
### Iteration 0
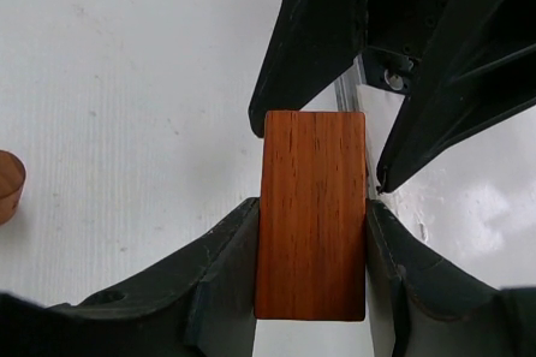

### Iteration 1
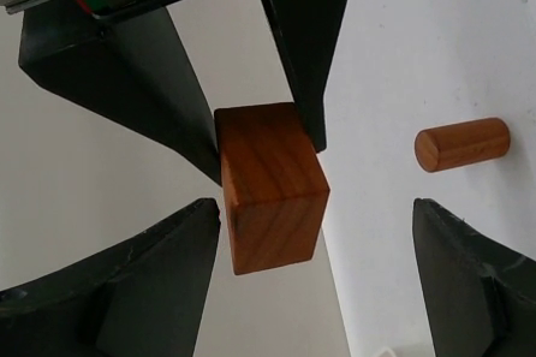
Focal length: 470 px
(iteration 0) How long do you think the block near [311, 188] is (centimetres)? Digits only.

5.8

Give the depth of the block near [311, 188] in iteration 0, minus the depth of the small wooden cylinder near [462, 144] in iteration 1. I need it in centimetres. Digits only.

-17.1

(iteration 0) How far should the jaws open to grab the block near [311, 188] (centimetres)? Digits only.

2.9

